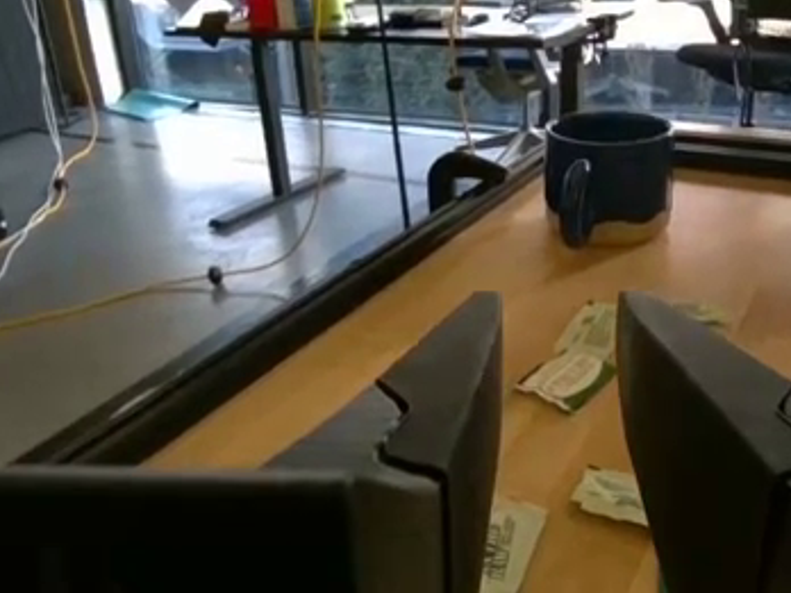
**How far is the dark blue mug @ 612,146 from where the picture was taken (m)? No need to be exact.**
0.55 meters

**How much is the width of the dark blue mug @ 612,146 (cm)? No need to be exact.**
10 centimeters

